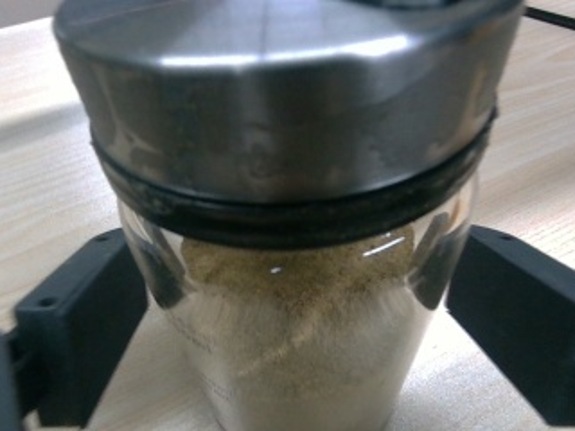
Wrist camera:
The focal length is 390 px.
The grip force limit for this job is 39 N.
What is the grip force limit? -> 39 N.
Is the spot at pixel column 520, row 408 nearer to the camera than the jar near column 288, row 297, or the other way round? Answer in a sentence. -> For the jar near column 288, row 297 versus the spot at pixel column 520, row 408, closer to the camera is the jar near column 288, row 297.
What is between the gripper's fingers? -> A clear container with a shiny grey lid, partly filled with brownish powder, is between the fingers.
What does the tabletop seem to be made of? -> Pale wood or wood laminate.
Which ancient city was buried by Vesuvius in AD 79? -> Pompeii.
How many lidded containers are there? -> Just one.
